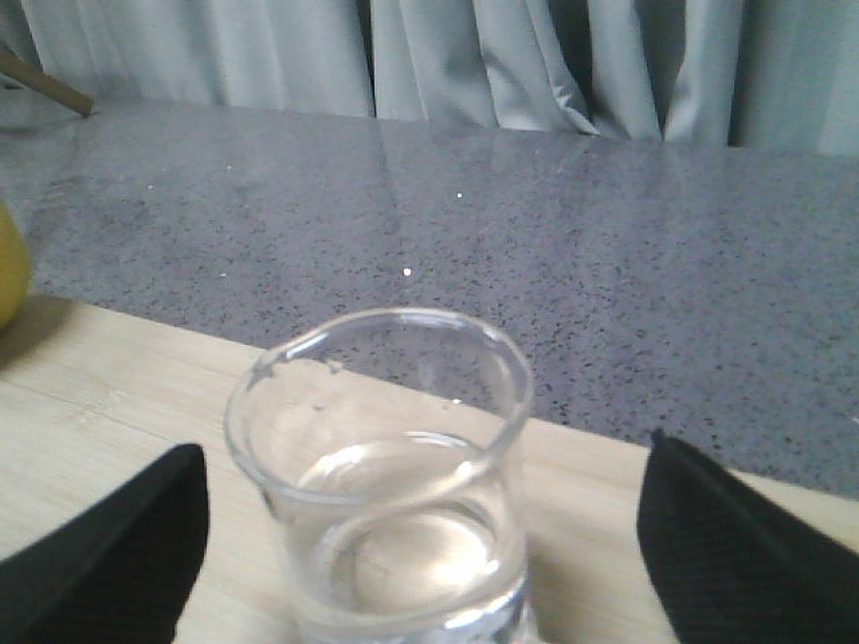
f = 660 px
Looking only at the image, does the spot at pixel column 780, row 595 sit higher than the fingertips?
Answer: no
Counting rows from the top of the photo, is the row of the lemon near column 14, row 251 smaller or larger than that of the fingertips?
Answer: smaller
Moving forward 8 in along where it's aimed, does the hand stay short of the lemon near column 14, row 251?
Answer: no
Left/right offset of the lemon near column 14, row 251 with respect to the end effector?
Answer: 15.5 cm to the left
